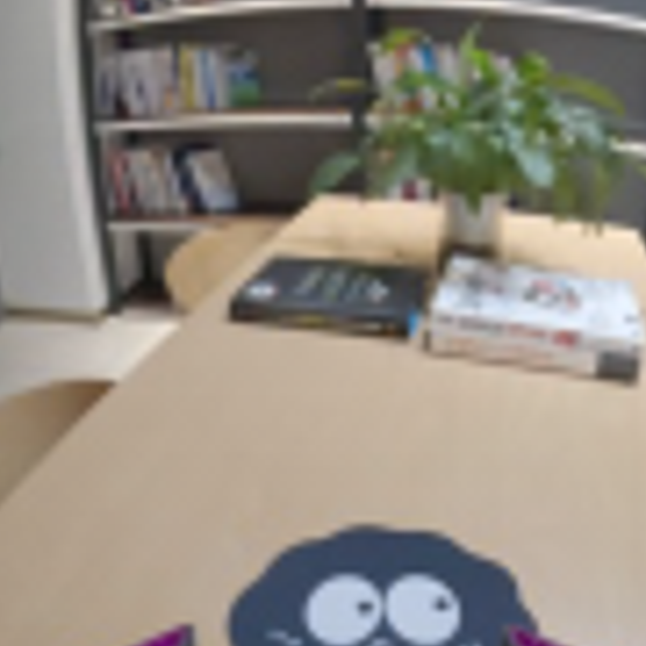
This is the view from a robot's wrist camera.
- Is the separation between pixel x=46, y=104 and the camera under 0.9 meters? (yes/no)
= No
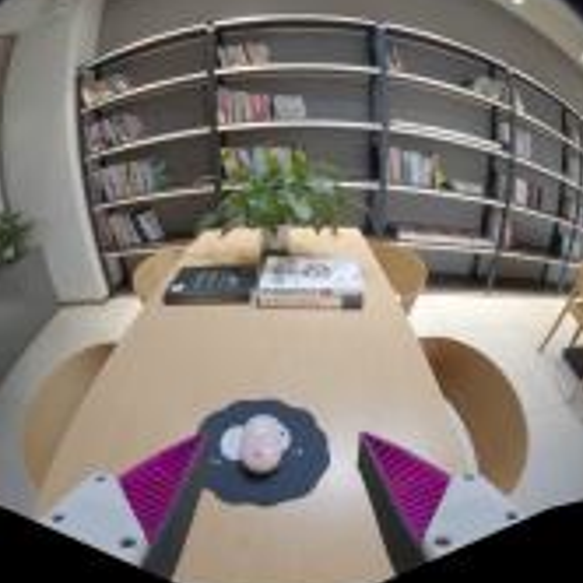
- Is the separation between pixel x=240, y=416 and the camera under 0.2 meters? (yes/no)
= No
